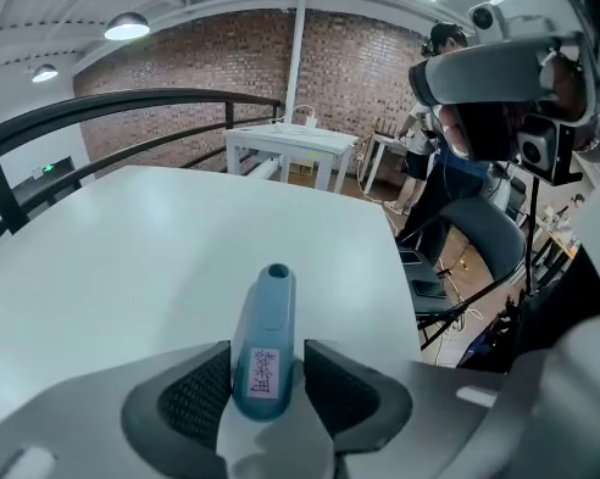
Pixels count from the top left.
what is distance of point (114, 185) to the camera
26.3 cm

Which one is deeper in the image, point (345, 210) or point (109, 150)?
point (109, 150)

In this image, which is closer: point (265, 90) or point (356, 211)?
point (356, 211)

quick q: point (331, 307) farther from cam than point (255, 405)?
yep

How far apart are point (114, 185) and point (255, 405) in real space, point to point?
45.8 cm

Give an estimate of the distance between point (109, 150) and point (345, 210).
632.5 cm

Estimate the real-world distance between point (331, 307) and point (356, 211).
18.3 cm

